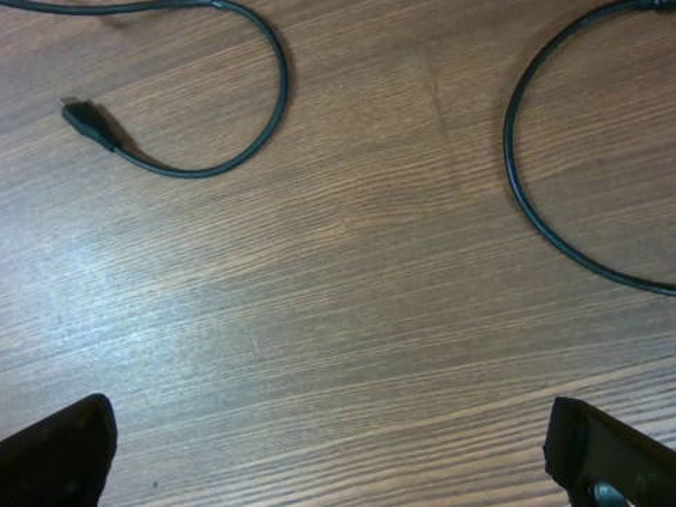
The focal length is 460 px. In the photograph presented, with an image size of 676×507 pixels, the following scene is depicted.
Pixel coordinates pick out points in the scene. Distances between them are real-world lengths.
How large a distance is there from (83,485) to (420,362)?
0.721ft

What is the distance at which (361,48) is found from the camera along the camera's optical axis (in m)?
0.295

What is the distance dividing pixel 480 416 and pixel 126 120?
0.305m

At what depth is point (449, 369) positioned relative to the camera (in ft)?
0.905

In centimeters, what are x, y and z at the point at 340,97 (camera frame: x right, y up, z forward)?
(0.1, 10.1, 29.6)

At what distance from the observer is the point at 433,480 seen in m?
0.274

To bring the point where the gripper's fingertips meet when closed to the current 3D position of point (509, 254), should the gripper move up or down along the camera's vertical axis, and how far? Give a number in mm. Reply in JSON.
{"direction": "up", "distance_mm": 34}

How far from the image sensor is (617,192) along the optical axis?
10.50 inches

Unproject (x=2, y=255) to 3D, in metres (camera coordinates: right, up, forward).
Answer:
(-0.244, -0.002, 0.328)

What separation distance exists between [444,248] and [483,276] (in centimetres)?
2.9

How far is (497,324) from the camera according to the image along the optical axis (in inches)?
10.74

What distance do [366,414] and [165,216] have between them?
186mm

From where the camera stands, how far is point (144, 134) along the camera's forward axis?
0.316 m

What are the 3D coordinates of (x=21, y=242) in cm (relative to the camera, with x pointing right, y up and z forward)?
(-22.8, 0.8, 32.6)

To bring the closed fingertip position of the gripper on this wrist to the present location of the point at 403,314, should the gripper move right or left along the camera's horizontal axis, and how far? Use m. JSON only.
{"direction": "right", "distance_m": 0.041}

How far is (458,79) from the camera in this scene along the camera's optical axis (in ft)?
0.934

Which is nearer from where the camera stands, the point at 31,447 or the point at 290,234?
the point at 31,447

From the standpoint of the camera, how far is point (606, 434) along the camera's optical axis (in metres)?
0.077

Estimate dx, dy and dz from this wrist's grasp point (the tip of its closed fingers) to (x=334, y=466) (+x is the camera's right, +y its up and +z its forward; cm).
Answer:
(-0.2, -9.8, 18.8)

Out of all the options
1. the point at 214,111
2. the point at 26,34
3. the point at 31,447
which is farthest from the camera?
the point at 26,34

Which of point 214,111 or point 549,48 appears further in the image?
point 214,111

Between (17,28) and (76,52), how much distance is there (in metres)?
0.055

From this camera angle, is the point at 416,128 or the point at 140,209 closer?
the point at 416,128

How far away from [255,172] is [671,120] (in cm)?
25.3

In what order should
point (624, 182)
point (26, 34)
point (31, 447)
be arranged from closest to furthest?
1. point (31, 447)
2. point (624, 182)
3. point (26, 34)

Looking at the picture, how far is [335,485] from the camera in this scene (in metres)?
0.283

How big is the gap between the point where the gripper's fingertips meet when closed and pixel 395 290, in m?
0.192
